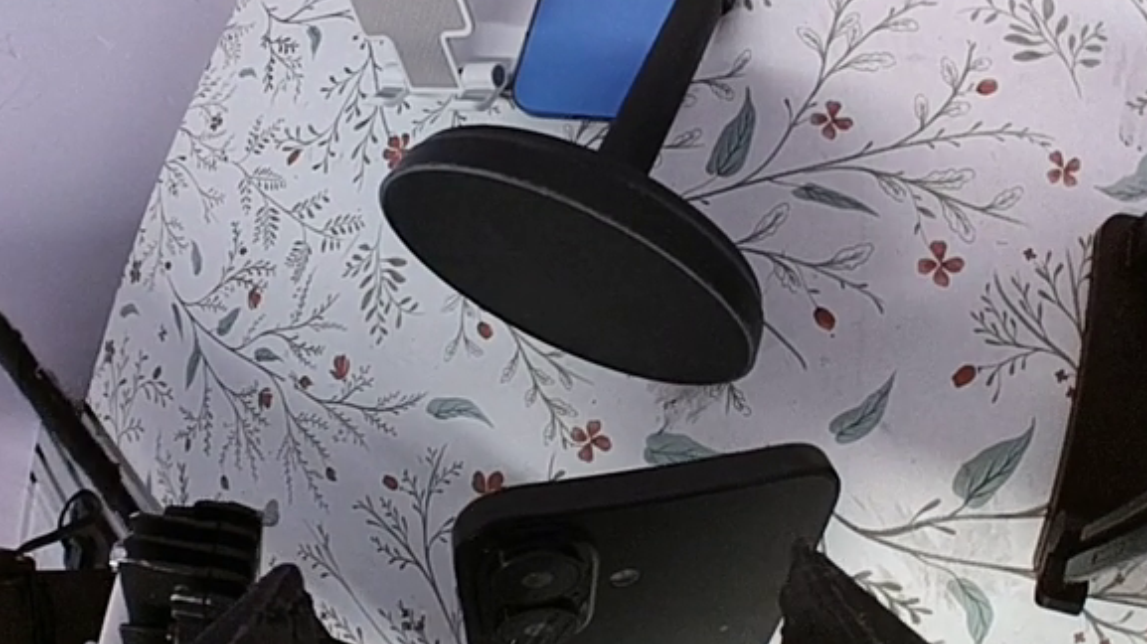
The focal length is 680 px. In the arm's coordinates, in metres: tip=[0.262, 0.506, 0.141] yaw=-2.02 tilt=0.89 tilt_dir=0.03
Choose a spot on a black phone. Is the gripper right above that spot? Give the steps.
Black phone: at (619, 593)
Spot straight below the gripper: (587, 585)
Gap right in the image ≈ 0.002 m
Gap up in the image ≈ -0.004 m
Image right, in the arm's axes = (cos(yaw), sin(yaw)) = (cos(-2.02), sin(-2.02)) = (-0.434, -0.901)
Image up, in the arm's axes = (-sin(yaw), cos(yaw)) = (0.901, -0.434)
Move = gap right * image right + gap up * image up = 0.002 * (-0.434, -0.901) + (-0.004) * (0.901, -0.434) = (-0.004, 0.000) m
Target = tip + move = (0.262, 0.506) + (-0.004, 0.000) = (0.258, 0.506) m
Length of the move = sqrt((-0.004)^2 + 0.000^2) = 0.004 m
Lined up (within 0.02 m)? 0.004 < 0.02, so yes
